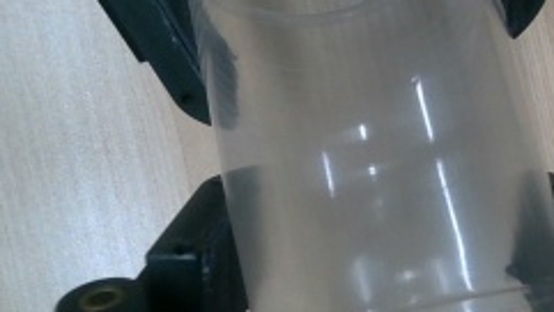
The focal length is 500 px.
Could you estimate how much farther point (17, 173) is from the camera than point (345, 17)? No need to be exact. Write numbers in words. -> one hundred twenty-nine millimetres
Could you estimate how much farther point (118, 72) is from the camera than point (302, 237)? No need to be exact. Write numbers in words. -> one hundred thirty-five millimetres
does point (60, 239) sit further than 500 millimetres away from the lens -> no
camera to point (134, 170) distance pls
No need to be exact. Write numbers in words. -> two hundred three millimetres
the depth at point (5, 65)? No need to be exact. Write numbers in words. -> two hundred four millimetres
